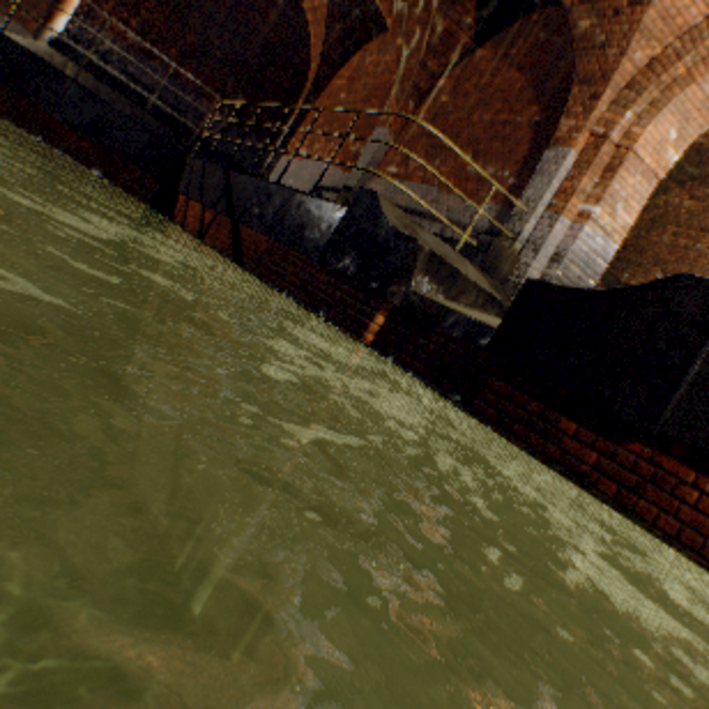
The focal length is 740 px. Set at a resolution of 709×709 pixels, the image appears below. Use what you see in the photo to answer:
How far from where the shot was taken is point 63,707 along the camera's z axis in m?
5.97

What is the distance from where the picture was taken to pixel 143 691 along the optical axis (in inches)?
250

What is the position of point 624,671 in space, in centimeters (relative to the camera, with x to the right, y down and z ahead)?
(143, 165, 373)

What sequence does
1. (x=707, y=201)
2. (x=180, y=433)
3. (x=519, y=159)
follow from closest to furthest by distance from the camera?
(x=180, y=433)
(x=519, y=159)
(x=707, y=201)

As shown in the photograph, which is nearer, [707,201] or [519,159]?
[519,159]

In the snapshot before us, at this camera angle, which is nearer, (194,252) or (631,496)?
(631,496)

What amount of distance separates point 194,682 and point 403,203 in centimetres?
817

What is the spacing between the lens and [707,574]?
3275 millimetres

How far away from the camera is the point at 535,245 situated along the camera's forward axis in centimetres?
906

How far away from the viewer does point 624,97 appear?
8.90 meters

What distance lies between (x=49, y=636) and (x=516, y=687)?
14.6 ft

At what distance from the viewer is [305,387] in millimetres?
7508

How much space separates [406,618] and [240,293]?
18.8 ft

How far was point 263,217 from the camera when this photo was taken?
10.2 meters

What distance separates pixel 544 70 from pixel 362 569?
8152 millimetres

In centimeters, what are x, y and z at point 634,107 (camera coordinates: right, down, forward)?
(345, -303, 874)

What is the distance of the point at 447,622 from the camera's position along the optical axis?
4.79 metres

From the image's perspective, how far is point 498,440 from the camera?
5.13 m

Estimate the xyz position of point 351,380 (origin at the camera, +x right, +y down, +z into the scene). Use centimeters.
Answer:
(0, 26, 717)

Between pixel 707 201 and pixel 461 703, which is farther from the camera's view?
pixel 707 201

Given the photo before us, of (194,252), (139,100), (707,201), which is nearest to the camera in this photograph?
(194,252)

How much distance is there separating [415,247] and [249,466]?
281 cm

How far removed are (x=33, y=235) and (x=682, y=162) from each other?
11881 mm
